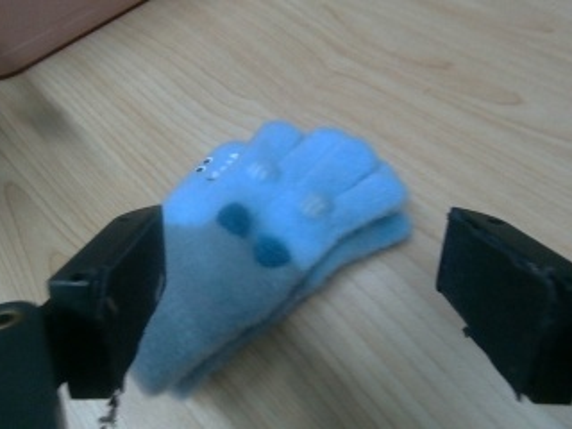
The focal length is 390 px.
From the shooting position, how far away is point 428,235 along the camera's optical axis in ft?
0.552

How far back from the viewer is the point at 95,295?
63 mm

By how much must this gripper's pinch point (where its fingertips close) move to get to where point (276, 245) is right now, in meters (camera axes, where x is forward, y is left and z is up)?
(0.030, 0.006, -0.005)

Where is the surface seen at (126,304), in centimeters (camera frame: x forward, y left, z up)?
(7.4, 3.1, -1.8)

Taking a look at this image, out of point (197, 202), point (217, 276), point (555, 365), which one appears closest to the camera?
point (555, 365)

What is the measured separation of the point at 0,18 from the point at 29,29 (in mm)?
17

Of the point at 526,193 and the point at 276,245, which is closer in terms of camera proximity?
the point at 276,245

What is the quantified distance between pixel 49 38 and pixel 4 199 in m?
0.124

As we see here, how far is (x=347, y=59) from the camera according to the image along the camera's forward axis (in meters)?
0.233

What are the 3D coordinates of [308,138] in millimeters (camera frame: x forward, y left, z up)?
(181, -10, 35)

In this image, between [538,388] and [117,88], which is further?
[117,88]

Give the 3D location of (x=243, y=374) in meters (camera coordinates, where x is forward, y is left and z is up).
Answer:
(0.142, 0.016, -0.059)

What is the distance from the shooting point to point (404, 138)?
197 millimetres

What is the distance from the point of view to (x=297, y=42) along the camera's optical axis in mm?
246

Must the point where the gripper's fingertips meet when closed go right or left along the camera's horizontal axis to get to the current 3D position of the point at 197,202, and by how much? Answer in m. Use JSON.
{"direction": "left", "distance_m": 0.038}

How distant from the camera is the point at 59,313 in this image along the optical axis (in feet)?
0.208

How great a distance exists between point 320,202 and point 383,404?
2.95 inches

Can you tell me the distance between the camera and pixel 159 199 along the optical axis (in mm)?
187

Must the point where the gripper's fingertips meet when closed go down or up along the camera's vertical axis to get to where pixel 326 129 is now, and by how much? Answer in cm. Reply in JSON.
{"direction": "up", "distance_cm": 4.6}

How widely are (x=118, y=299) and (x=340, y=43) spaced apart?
0.219 m

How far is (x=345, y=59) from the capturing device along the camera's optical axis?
0.764 ft

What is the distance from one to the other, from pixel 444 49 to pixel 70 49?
24.5cm

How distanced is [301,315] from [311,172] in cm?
5.9

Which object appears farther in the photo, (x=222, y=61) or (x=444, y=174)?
(x=222, y=61)

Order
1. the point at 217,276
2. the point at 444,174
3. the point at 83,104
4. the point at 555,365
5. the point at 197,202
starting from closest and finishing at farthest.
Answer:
the point at 555,365
the point at 217,276
the point at 197,202
the point at 444,174
the point at 83,104

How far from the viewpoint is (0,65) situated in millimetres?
240

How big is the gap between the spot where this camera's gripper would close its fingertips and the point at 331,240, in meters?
0.039
